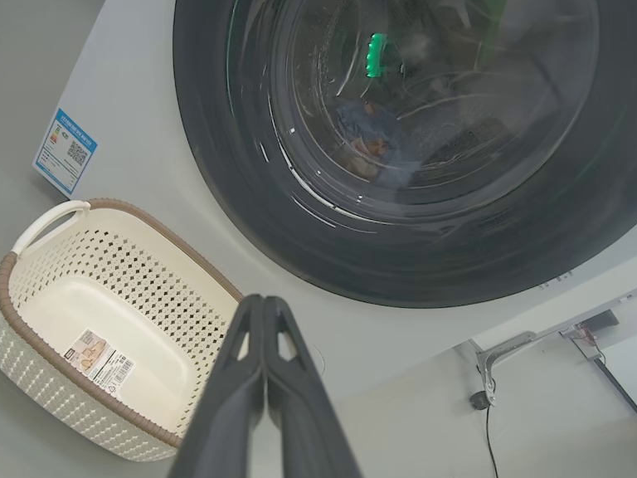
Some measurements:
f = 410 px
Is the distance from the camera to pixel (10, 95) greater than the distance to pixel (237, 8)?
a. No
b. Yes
b
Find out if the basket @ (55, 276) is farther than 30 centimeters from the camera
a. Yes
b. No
a
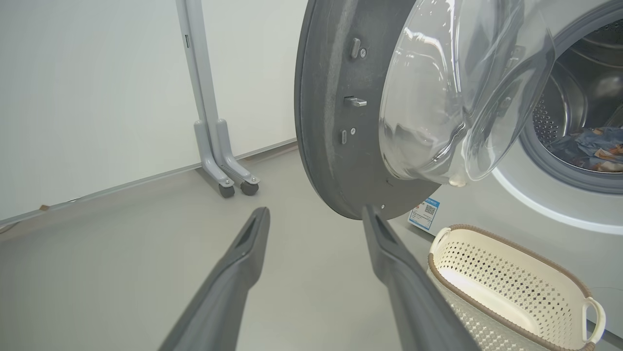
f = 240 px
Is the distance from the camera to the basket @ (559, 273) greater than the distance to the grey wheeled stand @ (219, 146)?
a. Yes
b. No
b
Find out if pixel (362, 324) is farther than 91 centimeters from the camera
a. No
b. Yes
a
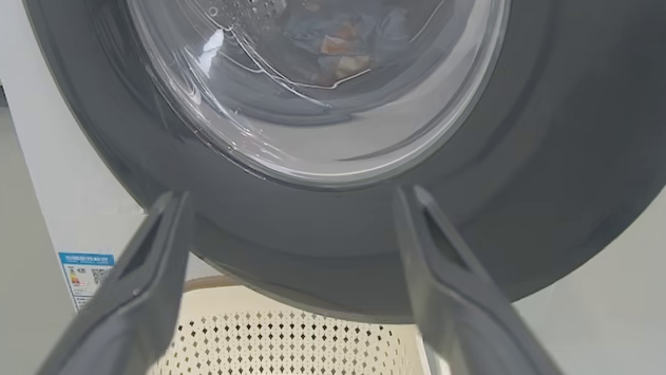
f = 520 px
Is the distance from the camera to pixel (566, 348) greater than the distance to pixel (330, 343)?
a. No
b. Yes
b
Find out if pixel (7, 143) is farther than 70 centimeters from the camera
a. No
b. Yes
b
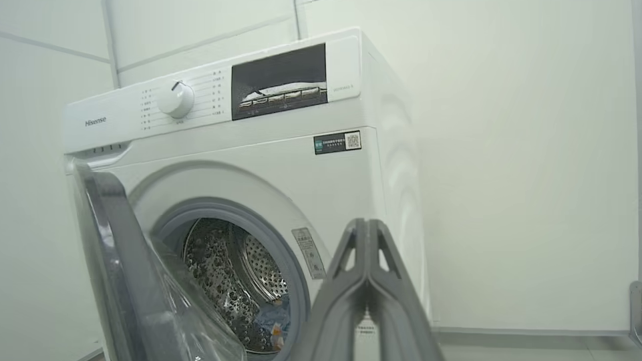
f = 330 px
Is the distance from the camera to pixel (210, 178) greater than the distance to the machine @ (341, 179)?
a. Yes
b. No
a
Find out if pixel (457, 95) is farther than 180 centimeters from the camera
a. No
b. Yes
a
